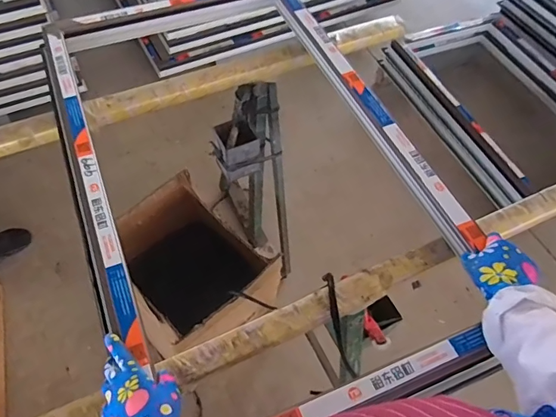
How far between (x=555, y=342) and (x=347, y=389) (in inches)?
9.74

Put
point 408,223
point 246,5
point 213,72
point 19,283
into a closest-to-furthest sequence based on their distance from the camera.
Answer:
point 213,72 → point 19,283 → point 408,223 → point 246,5

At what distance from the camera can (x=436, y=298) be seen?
1623 mm

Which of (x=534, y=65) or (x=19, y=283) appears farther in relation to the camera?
(x=534, y=65)

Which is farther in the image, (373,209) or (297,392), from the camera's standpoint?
(373,209)

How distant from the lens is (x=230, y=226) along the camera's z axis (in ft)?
5.89

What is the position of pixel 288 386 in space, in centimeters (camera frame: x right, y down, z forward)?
(3.1, 57.2, 139.3)

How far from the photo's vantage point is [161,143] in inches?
81.97

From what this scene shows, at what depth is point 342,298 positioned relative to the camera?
2.312 ft

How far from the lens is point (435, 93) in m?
2.04

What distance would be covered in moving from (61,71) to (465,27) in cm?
213.8

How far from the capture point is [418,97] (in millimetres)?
2135

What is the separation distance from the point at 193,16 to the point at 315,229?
1.14 meters

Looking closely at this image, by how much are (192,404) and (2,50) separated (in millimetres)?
1521

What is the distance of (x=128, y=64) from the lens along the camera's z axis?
2.13 m

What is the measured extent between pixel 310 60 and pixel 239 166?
0.35m

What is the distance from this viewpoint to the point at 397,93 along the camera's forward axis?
7.329 feet

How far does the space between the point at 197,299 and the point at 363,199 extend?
0.86 metres

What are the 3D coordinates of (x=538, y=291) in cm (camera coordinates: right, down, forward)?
(31.0, 9.9, 53.7)

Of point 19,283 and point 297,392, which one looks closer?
point 297,392

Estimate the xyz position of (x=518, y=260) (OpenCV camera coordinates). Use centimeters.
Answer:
(34.2, 7.4, 64.1)

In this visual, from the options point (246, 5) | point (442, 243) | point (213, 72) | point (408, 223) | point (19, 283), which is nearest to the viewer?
point (442, 243)

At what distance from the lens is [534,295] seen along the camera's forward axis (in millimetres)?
531
